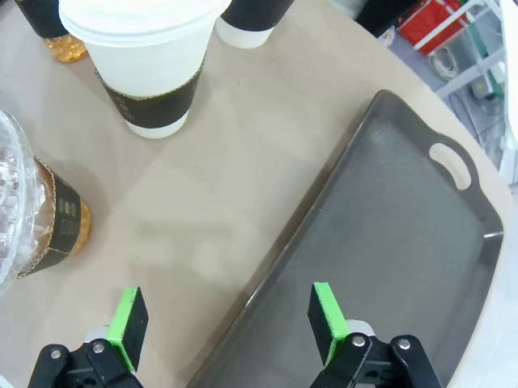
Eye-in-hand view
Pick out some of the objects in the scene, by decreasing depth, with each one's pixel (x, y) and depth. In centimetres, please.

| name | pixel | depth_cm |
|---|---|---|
| coiled white cable | [448, 71] | 183.1 |
| red box | [426, 14] | 151.7 |
| gray serving tray | [400, 249] | 29.1 |
| white paper cup | [244, 23] | 24.2 |
| white paper cup | [148, 56] | 11.7 |
| clear plastic iced cup | [44, 221] | 11.7 |

